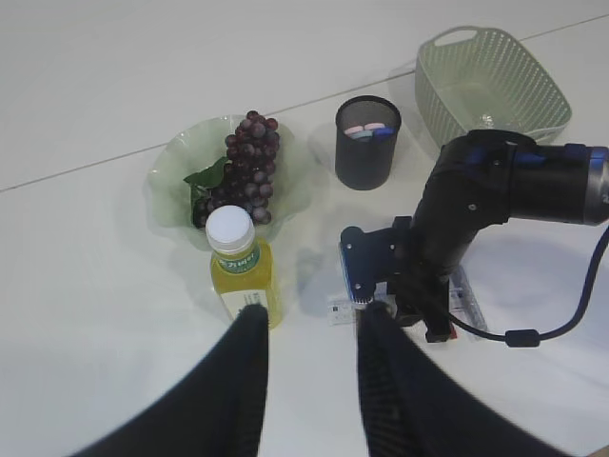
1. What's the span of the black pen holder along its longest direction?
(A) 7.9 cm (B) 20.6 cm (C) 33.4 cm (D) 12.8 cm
(D) 12.8 cm
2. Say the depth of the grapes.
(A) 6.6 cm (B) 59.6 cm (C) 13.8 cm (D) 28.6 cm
(B) 59.6 cm
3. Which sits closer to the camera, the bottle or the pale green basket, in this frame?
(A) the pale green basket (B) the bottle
(B) the bottle
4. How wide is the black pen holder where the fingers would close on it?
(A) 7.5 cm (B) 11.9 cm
(A) 7.5 cm
